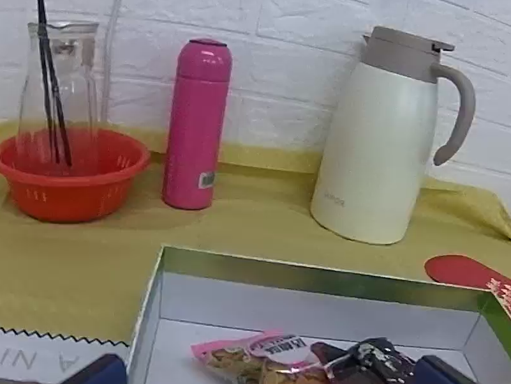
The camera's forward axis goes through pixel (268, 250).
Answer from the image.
### Give the 3D coordinates of the cream thermos jug relative to the camera origin, in millimetres, with the axis convention x forward, y left, z up.
(532, -114, 109)

### Where is the pink bottle located with respect to the camera? Answer as x, y, z in millimetres, with axes x forward, y left, z up.
(484, 80, 199)

